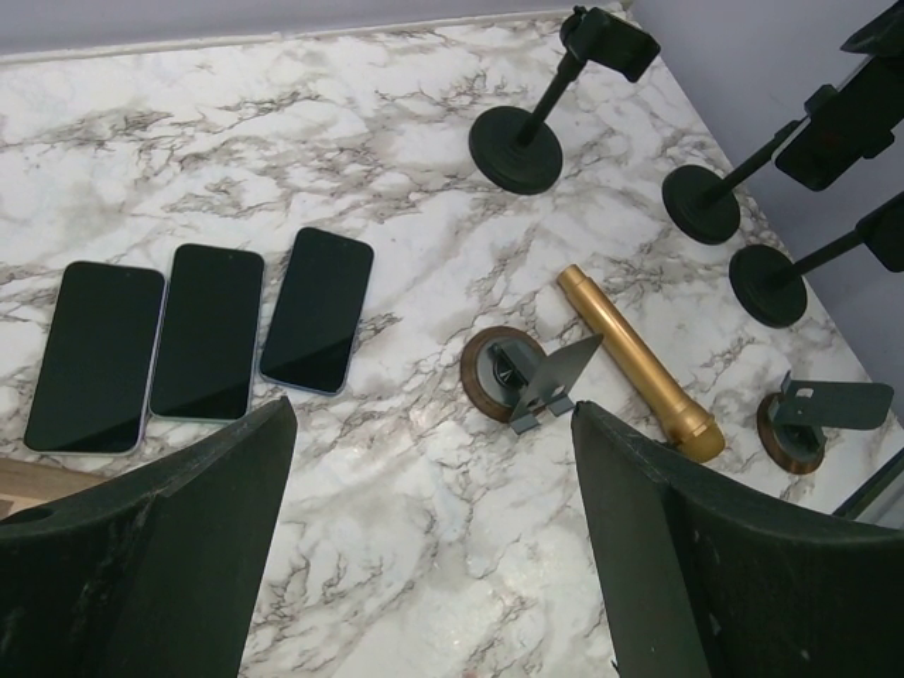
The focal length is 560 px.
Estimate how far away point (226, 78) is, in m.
0.53
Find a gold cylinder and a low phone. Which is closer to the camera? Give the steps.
Gold cylinder: pixel (688, 427), depth ≈ 52.7 cm
Low phone: pixel (208, 332), depth ≈ 43.3 cm
Compare the depths: 43.3 < 52.7
Closer: low phone
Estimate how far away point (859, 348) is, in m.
0.74
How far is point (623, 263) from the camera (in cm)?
62.8
